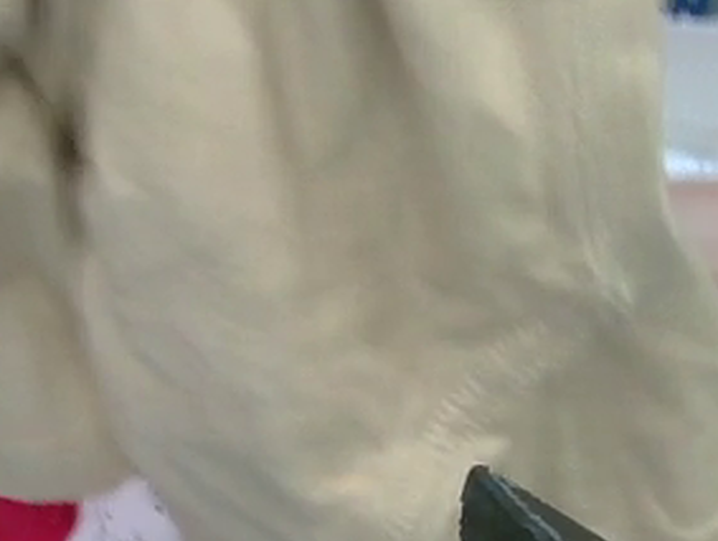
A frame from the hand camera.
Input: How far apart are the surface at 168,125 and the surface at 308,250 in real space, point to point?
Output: 3.7 cm.
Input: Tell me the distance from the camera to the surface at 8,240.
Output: 20.3 cm.
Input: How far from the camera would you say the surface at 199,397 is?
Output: 20.4 cm.
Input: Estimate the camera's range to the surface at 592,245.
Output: 20.4 cm.
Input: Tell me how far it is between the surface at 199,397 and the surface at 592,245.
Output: 8.4 cm.
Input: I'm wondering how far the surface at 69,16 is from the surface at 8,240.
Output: 4.7 cm.
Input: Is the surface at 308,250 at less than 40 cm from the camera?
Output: Yes.
